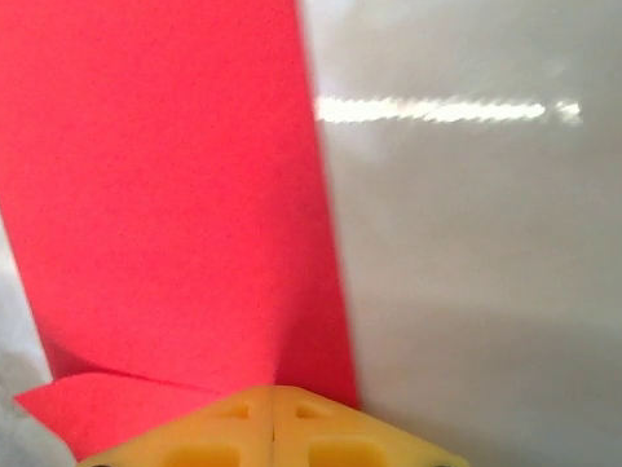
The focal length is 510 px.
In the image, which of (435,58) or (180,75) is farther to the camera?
(180,75)

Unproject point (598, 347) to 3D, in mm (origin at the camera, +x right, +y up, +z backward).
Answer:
(34, -14, -64)

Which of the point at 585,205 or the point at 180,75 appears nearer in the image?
the point at 585,205

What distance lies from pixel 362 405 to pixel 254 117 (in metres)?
0.050

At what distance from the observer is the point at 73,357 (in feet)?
0.426

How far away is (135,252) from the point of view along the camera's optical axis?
0.342 feet

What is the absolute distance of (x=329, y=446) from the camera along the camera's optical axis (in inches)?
2.81

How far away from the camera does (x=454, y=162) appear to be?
6.6 cm

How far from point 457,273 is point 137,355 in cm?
7.7

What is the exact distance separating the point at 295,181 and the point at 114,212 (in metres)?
0.046

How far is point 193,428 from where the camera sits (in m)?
0.073

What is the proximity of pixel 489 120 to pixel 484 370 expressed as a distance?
0.111 feet

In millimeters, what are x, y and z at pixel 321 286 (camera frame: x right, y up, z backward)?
(2, -8, -82)

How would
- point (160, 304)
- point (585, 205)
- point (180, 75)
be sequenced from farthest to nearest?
1. point (160, 304)
2. point (180, 75)
3. point (585, 205)

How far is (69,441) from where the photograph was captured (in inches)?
5.69

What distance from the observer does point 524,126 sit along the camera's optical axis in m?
0.061

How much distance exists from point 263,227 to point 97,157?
43 millimetres

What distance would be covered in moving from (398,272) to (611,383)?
0.029 m

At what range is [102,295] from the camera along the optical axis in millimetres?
115

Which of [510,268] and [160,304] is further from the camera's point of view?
[160,304]

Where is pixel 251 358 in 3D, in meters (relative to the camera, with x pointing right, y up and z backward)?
(-0.011, -0.023, -0.095)

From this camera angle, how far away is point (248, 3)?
0.074 m

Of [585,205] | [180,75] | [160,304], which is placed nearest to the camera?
[585,205]
